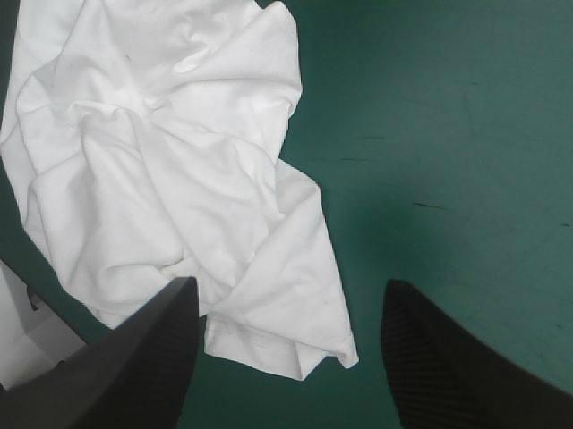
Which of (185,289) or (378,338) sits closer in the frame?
(185,289)

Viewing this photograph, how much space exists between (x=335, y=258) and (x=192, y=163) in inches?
4.32

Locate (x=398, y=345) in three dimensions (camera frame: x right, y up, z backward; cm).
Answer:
(2.7, -3.6, -10.7)

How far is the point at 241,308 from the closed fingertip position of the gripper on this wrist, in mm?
162

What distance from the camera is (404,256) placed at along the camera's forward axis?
0.270 metres

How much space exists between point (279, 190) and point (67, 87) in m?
0.157

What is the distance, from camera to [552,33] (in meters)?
0.251

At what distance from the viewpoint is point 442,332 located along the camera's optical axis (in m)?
0.091

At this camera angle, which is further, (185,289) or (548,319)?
(548,319)

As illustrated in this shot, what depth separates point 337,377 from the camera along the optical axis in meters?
0.283

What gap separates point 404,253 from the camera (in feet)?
0.886

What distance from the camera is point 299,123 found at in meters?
0.283

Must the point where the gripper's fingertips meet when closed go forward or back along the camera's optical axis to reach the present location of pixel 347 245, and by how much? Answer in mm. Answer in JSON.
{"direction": "forward", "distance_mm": 155}

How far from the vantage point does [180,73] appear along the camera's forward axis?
28.6 centimetres

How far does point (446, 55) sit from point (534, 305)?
0.502 ft

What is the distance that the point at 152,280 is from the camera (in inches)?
10.93

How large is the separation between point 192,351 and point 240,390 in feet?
0.666

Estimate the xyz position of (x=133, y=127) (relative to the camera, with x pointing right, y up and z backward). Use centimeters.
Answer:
(-9.9, 4.4, -29.1)

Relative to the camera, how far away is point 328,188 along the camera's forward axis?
279 millimetres

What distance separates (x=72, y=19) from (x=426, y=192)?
0.266 m

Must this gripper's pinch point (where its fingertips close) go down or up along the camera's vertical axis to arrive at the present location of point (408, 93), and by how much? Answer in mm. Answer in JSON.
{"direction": "up", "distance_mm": 93}

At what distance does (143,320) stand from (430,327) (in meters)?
0.060

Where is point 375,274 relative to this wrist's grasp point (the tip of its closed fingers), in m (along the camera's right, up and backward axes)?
(0.054, -0.018, -0.152)

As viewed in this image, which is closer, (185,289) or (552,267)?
(185,289)

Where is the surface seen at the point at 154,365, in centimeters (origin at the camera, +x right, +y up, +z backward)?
(-2.6, -3.4, -8.7)
